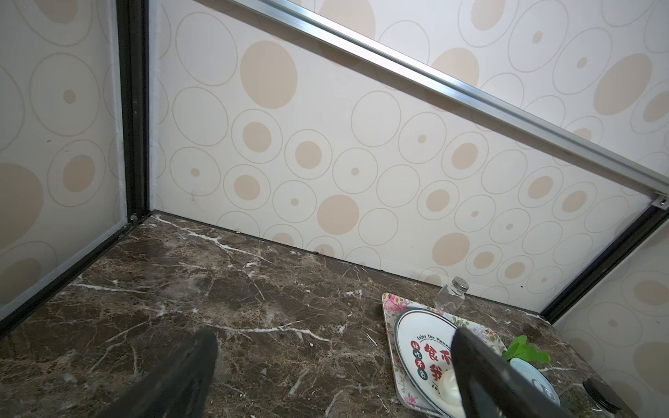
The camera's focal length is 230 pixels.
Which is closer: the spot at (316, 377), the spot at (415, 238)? spot at (316, 377)
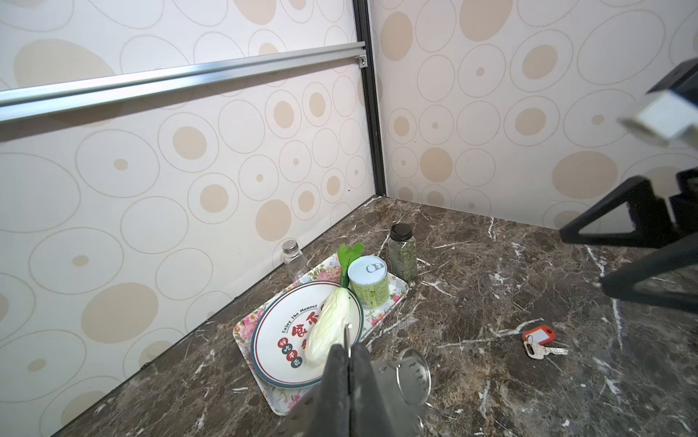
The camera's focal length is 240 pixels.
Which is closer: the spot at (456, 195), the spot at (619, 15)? spot at (619, 15)
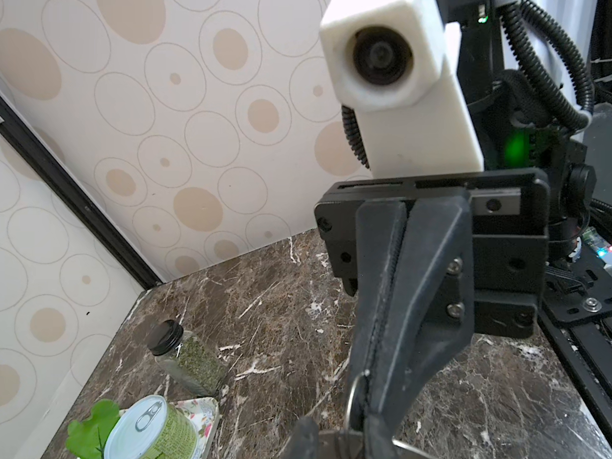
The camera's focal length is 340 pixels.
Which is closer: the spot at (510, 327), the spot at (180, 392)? spot at (510, 327)
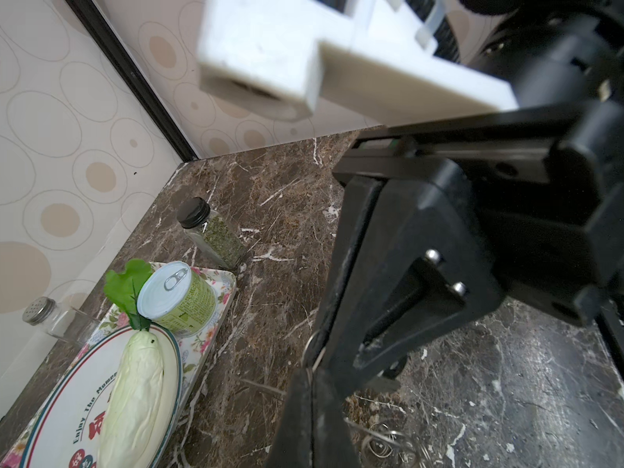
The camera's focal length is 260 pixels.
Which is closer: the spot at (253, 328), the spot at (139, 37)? spot at (253, 328)
